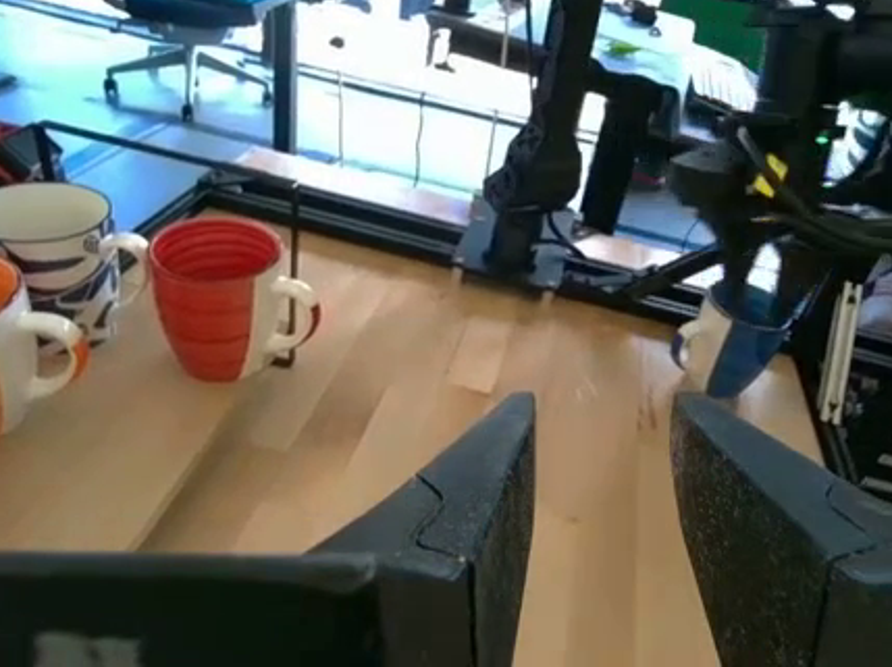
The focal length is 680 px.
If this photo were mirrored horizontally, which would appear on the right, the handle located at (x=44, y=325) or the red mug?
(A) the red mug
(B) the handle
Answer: B
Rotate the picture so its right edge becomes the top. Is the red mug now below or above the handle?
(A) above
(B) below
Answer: A
